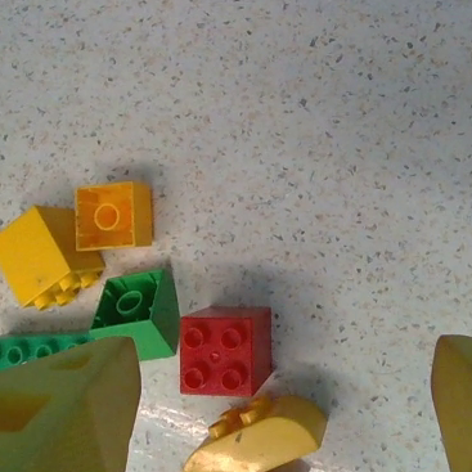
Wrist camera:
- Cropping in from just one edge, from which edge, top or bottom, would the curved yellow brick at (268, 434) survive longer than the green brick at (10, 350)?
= top
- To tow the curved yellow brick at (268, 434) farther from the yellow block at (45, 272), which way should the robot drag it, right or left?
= right
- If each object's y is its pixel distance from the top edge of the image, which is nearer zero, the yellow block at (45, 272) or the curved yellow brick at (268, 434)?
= the yellow block
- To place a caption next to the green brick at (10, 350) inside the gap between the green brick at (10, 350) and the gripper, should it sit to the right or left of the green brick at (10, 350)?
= right
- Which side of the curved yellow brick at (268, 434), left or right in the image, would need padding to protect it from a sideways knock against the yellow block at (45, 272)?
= left
